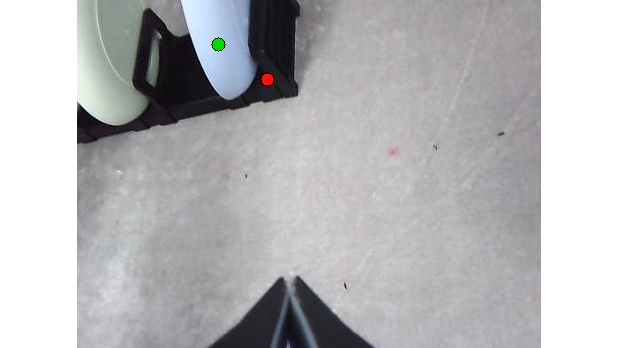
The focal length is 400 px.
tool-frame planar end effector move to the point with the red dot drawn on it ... left: 2 centimetres; up: 5 centimetres
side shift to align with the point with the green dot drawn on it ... left: 6 centimetres
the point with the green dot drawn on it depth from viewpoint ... 33 centimetres
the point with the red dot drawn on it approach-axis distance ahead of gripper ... 32 centimetres
